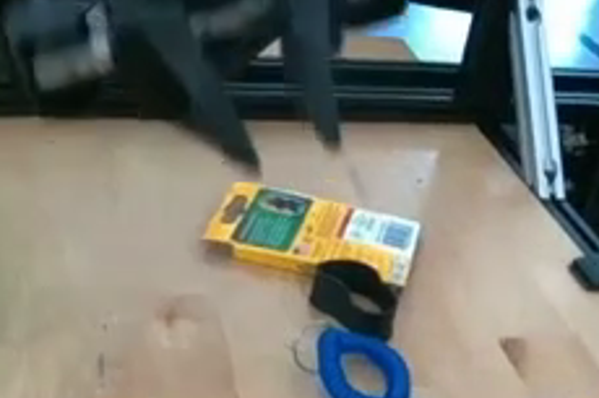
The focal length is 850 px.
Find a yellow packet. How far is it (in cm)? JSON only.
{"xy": [282, 227], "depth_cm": 47.9}
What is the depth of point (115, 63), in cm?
35.4
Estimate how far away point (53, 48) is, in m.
0.348
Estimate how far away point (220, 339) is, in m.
0.413
